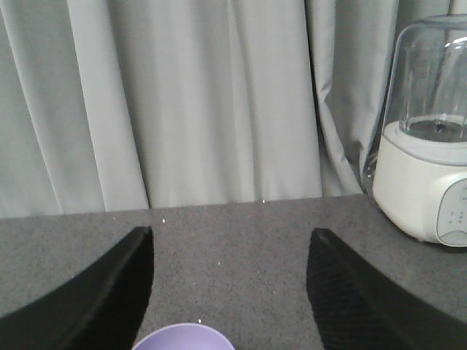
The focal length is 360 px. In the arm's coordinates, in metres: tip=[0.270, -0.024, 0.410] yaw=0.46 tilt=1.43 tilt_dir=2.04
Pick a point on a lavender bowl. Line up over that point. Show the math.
Lavender bowl: at (180, 335)
Going straight down, the gripper lands: below the image
Offset right in the image: about -0.072 m
Offset up in the image: about 0.194 m
Image right, in the arm's axes = (cos(yaw), sin(yaw)) = (cos(0.46), sin(0.46)) = (0.896, 0.444)
Image up, in the arm's axes = (-sin(yaw), cos(yaw)) = (-0.444, 0.896)
Move = offset right * image right + offset up * image up = -0.072 * (0.896, 0.444) + 0.194 * (-0.444, 0.896) = (-0.151, 0.142) m
Goal = tip + move = (0.270, -0.024) + (-0.151, 0.142) = (0.119, 0.118) m
Length of the move = sqrt((-0.151)^2 + 0.142^2) = 0.207 m
Already lined up (within 0.02 m)? 0.207 >= 0.02, so no
